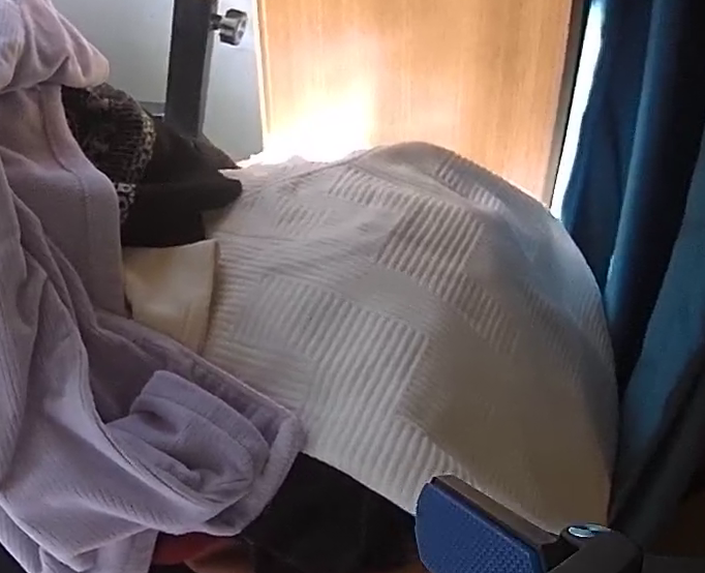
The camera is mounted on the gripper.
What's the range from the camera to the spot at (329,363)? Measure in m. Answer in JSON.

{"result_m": 0.470}

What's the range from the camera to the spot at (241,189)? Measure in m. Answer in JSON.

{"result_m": 0.605}

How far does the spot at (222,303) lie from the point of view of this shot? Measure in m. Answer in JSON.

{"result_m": 0.502}

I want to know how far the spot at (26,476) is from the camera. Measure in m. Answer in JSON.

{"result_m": 0.393}

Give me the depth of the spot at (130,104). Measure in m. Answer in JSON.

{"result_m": 0.605}

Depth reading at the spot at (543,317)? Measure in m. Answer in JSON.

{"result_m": 0.609}

